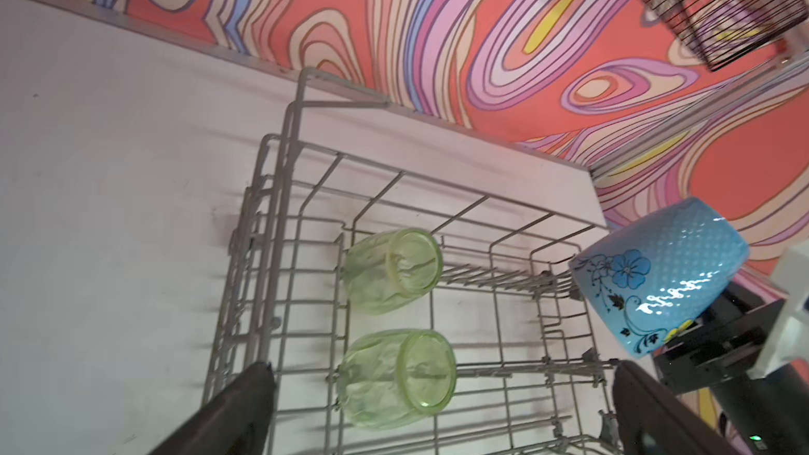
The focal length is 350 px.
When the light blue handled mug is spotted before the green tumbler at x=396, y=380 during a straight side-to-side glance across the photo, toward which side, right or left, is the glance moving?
left
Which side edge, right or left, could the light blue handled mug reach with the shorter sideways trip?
right
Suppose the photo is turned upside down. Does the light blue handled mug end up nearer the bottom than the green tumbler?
yes
